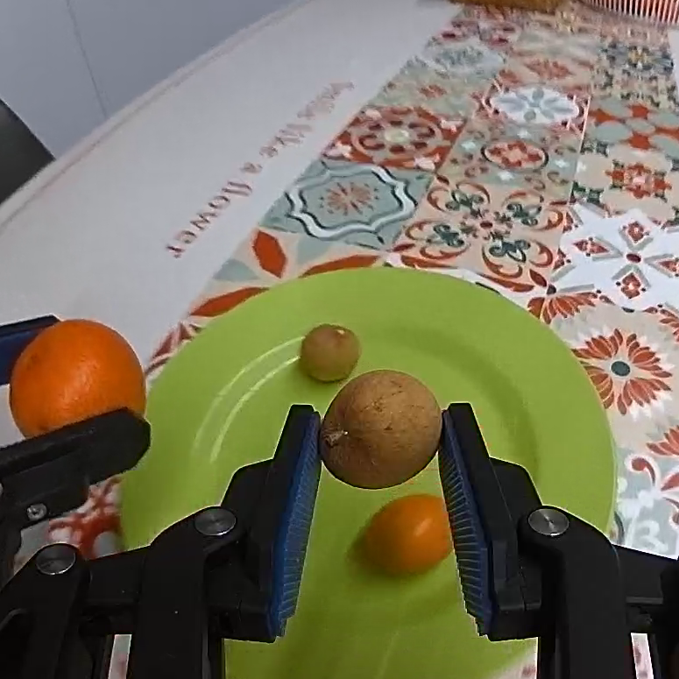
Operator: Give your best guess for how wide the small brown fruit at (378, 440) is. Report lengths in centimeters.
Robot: ~2.4 centimeters
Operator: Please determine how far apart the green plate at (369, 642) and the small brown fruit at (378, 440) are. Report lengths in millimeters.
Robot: ~122 millimeters
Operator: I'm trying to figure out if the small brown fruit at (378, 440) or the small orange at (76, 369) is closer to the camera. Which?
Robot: the small brown fruit
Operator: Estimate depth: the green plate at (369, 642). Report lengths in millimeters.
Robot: ~166 millimeters
